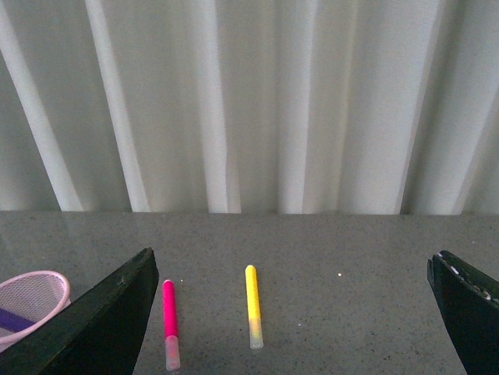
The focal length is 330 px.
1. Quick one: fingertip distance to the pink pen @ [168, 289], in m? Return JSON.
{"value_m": 0.413}
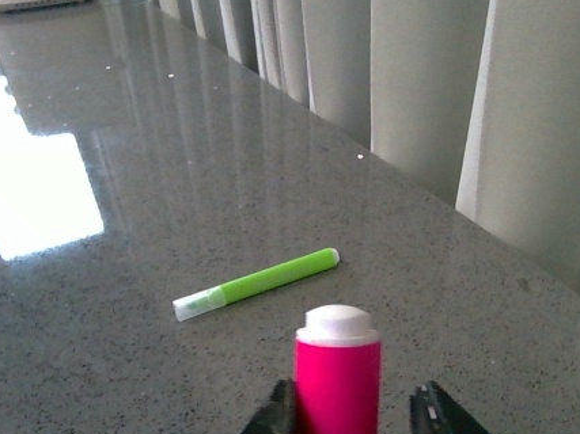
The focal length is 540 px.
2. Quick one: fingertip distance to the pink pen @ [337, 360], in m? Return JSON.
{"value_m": 0.015}
